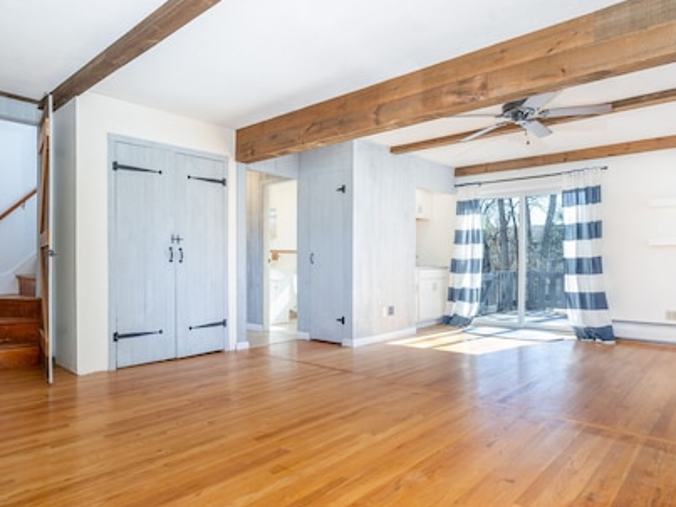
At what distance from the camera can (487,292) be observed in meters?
7.24

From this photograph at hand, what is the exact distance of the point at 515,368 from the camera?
428 cm

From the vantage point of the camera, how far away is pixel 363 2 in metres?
2.60

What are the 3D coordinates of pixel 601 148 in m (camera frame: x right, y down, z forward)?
(3.29, -1.30, 5.91)

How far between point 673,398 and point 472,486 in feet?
7.60

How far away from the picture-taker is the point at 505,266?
276 inches

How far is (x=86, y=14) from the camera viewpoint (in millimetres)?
2697

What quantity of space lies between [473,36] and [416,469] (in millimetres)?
2603

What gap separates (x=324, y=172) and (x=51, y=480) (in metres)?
4.38

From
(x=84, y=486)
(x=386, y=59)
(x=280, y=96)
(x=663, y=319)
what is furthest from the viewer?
(x=663, y=319)

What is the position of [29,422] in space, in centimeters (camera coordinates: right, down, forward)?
(-190, 104, 271)

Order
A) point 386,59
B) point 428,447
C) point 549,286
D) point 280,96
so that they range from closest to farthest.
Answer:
point 428,447, point 386,59, point 280,96, point 549,286

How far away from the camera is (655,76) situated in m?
3.64

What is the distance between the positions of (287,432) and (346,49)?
2520 millimetres

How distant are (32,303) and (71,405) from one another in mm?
2119

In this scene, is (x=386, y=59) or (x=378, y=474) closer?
(x=378, y=474)

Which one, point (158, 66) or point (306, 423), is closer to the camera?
point (306, 423)

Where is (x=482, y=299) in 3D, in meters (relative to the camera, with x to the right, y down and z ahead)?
(2.22, 0.73, 7.14)

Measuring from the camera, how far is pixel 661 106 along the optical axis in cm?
438

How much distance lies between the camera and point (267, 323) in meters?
6.72

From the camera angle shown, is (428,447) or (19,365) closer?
(428,447)

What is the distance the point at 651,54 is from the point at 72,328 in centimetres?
461

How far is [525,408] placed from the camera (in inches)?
122
